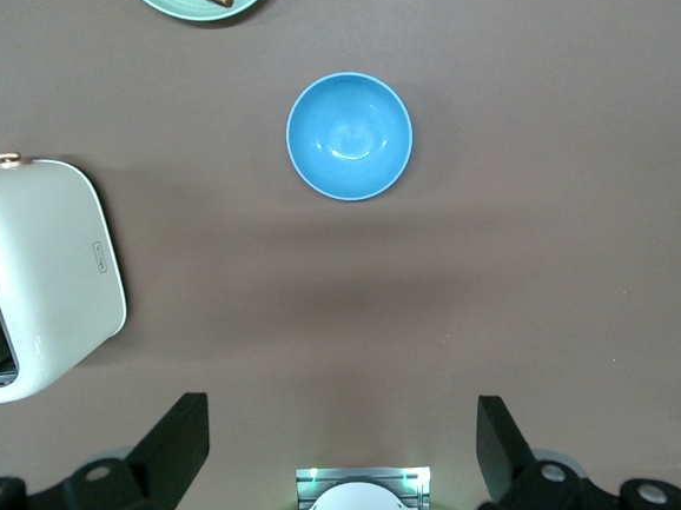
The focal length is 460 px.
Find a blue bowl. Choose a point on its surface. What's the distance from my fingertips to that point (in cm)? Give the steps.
Where the fingertips would meet: at (345, 405), depth ~ 16.4 cm
Blue bowl: at (350, 136), depth ~ 52.8 cm
Ahead = object depth - fingertip depth = 52.8 - 16.4 = 36.4 cm
Right of the fingertips ~ -1.6 cm
Down from the fingertips ~ -17.4 cm
Total distance = sqrt(ahead**2 + right**2 + down**2) = sqrt(36.4**2 + (-1.6)**2 + (-17.4)**2) = 40.4 cm
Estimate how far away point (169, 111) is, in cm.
53.1
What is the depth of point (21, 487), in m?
0.099
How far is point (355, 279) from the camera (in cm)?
58.7
